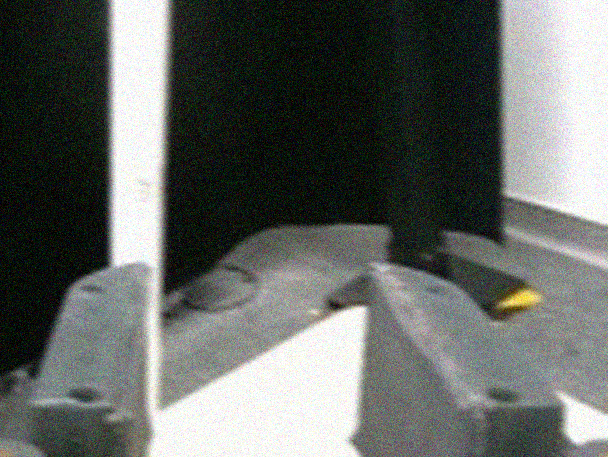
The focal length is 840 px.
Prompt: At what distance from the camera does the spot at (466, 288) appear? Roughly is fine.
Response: 1.8 meters

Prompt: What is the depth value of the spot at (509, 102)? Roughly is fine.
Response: 1.9 meters

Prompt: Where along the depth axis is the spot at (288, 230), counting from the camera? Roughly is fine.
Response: 2.1 meters

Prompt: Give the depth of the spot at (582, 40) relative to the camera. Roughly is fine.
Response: 1.7 meters

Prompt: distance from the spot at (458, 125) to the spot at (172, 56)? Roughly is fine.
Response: 0.5 meters

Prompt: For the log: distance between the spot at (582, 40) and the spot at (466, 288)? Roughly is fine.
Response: 0.5 meters

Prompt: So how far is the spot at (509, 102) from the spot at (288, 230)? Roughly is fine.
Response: 0.6 meters

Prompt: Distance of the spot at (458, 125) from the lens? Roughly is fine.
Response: 1.6 meters

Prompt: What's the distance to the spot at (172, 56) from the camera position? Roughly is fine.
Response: 1.5 meters

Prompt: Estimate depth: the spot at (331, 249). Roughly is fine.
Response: 2.0 meters

